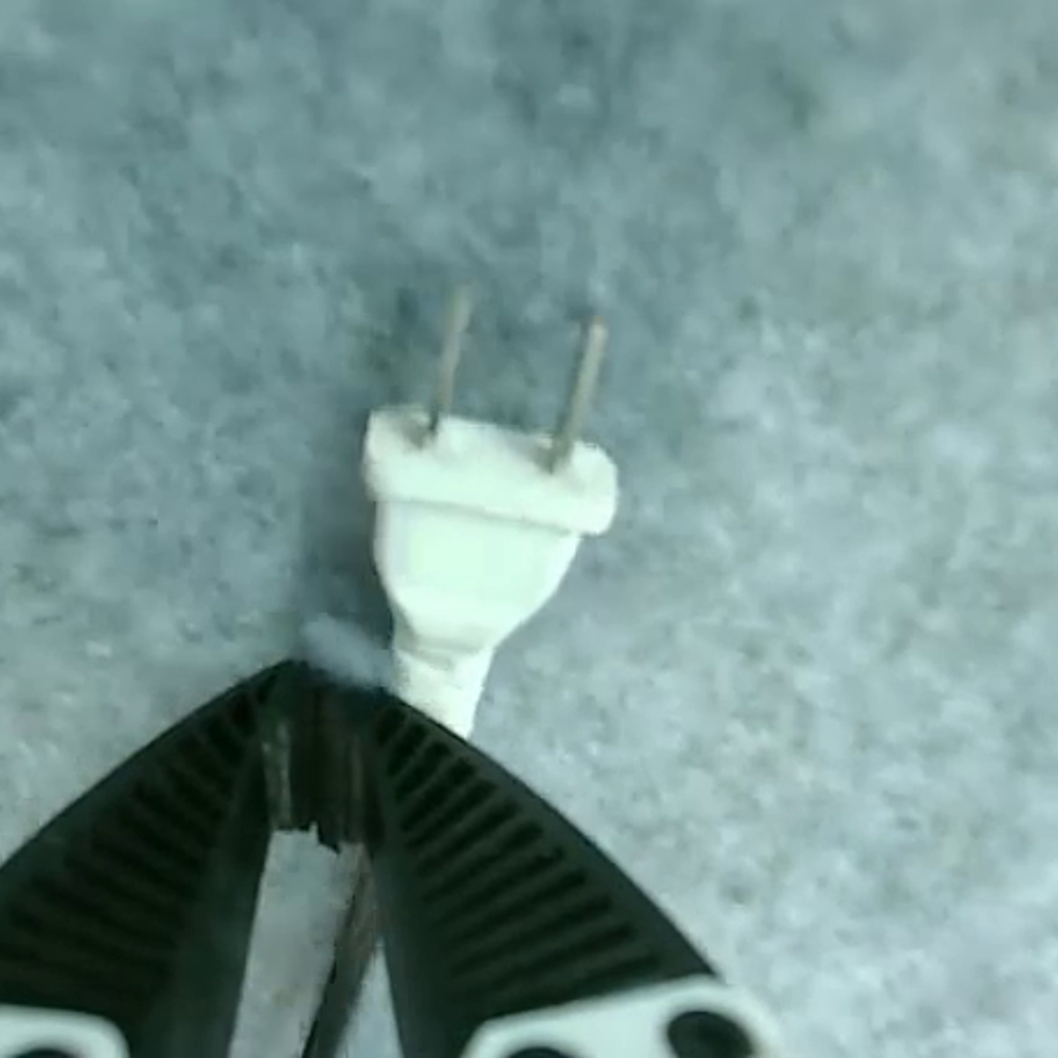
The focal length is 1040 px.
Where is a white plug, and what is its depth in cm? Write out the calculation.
Location: (490, 506)
Edges: (369, 421), (571, 557)
Size in pixels = sqrt((571 - 369)^2 + (557 - 421)^2) = 244 px
Physical size: about 2.4 cm
Distance from the camera = focal length * physical size / size in pixels = 1040 * 2.4 / 244 = 10.2 cm
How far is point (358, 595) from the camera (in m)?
0.11
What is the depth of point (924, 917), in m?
0.13
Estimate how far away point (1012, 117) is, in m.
0.09
